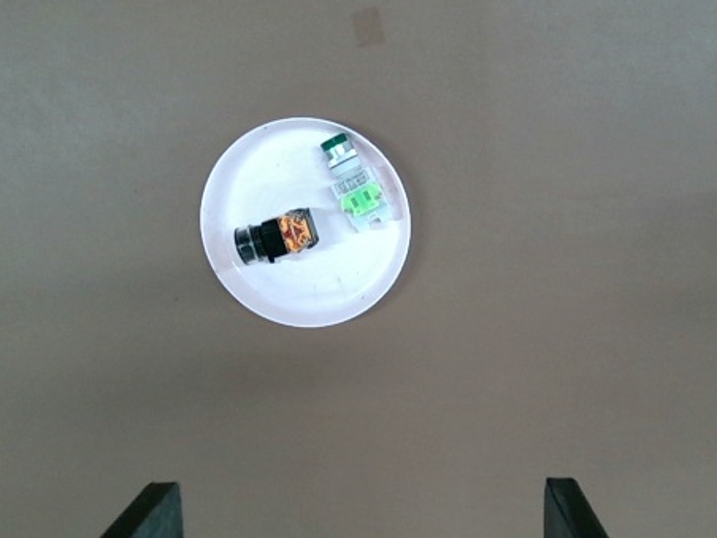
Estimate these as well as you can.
In the photo, the green-and-white component seen at 352,186 is found to the left of the gripper.
The up/down move of the end effector in its own frame that lines it up with the green-and-white component seen at 352,186 is 9 centimeters up.
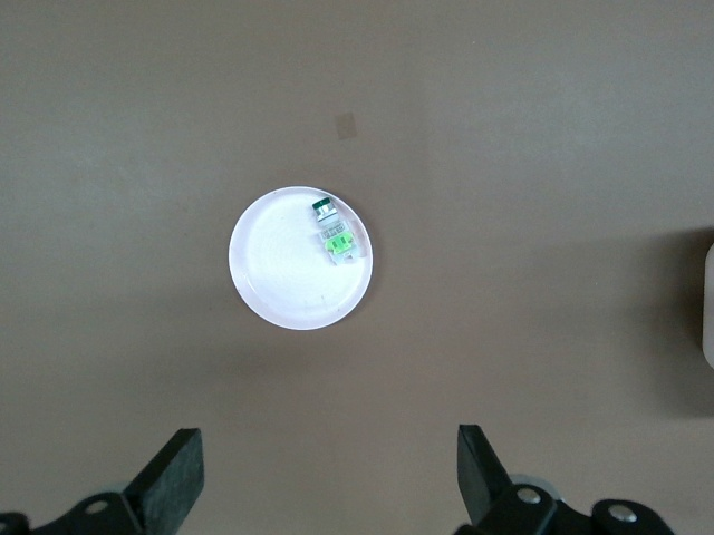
In the photo, the pink plate seen at 267,268 is found to the left of the gripper.
The up/down move of the end effector in its own frame that lines it up with the pink plate seen at 267,268 is 3 centimeters up.
